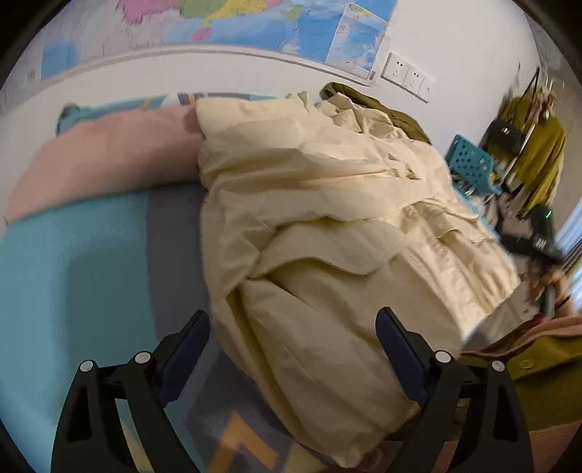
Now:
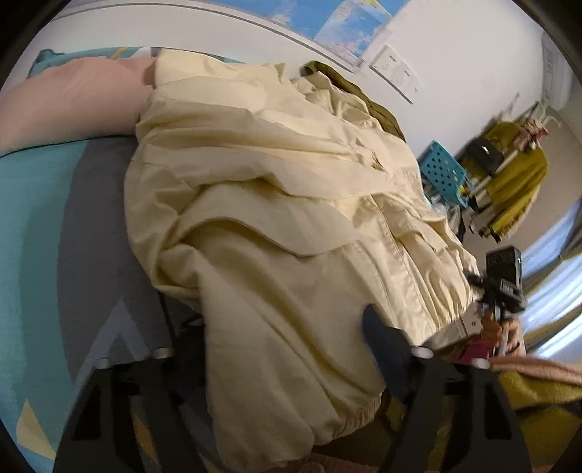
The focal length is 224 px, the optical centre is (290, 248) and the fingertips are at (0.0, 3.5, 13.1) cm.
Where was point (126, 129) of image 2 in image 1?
[185, 176]
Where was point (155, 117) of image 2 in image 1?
[222, 168]
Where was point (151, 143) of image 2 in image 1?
[226, 191]
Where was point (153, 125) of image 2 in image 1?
[217, 172]
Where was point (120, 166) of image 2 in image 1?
[191, 211]
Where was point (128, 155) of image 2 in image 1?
[197, 201]
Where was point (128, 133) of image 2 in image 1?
[187, 179]
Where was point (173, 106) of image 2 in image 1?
[236, 157]
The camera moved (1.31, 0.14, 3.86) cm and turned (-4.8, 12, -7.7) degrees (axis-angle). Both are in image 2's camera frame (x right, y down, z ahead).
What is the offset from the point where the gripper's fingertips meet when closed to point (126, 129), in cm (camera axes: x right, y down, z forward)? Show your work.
In image 1: (185, 176)
Lens distortion: too large to triangulate
Depth by eye ≈ 14.6 cm
Right of the camera ≈ -15.5 cm
Down from the camera ≈ -11.2 cm
Offset = (right, down, depth) - fingertips = (-15.5, -11.2, 14.6) - (0.0, 3.5, 13.1) = (-15.5, -14.7, 1.5) cm
Between the fingers? no
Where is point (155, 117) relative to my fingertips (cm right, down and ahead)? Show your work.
In image 1: (222, 168)
Lens distortion: too large to triangulate
Depth by eye ≈ 11.6 cm
Right of the camera ≈ -9.5 cm
Down from the camera ≈ -9.1 cm
Offset = (right, down, depth) - fingertips = (-9.5, -9.1, 11.6) - (0.0, 3.5, 13.1) = (-9.5, -12.6, -1.5) cm
Between the fingers? no
